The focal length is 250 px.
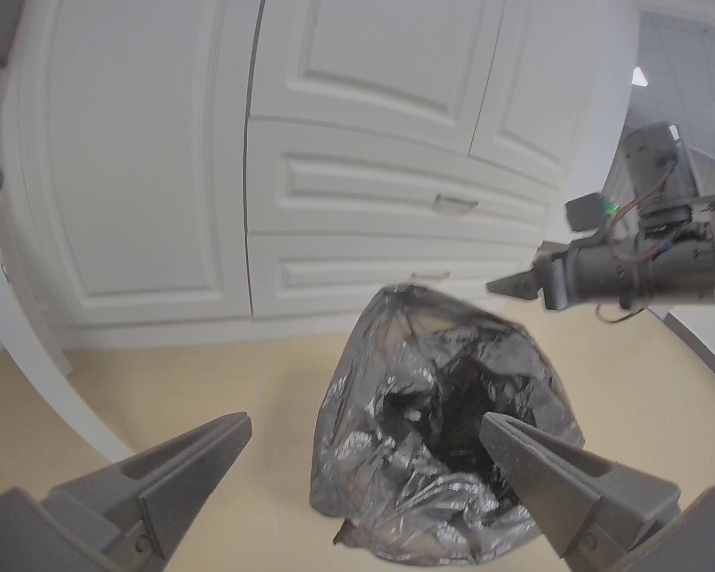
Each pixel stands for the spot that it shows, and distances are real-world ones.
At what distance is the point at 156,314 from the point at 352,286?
0.405 meters

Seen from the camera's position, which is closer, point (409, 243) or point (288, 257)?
point (288, 257)

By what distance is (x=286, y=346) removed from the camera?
553mm

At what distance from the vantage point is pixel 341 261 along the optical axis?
19.46 inches

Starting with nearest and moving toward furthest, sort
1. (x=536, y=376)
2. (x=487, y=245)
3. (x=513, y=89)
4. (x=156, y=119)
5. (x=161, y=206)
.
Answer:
1. (x=536, y=376)
2. (x=156, y=119)
3. (x=161, y=206)
4. (x=513, y=89)
5. (x=487, y=245)

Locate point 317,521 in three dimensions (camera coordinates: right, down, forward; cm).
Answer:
(-6.0, 33.4, 27.5)

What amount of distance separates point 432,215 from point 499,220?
207 mm

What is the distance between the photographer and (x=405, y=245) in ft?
1.708

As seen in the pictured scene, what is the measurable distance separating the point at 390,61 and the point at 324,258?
35.6 centimetres

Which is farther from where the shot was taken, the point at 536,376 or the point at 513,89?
the point at 513,89

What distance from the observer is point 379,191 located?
434 millimetres

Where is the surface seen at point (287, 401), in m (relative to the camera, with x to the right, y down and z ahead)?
(-0.132, 0.215, 0.443)

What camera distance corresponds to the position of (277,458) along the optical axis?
350 mm

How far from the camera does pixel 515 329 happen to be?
269 millimetres

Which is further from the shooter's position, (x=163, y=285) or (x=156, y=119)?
(x=163, y=285)

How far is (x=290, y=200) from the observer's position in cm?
39.5

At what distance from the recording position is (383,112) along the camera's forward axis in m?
0.359

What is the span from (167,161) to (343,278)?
37.2cm

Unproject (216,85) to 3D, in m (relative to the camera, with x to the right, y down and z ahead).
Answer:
(-0.193, -0.273, 0.265)

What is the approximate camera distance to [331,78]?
309 mm

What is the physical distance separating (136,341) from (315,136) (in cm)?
54.6

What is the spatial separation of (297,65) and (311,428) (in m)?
0.572

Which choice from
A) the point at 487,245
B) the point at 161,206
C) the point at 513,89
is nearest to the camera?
the point at 161,206
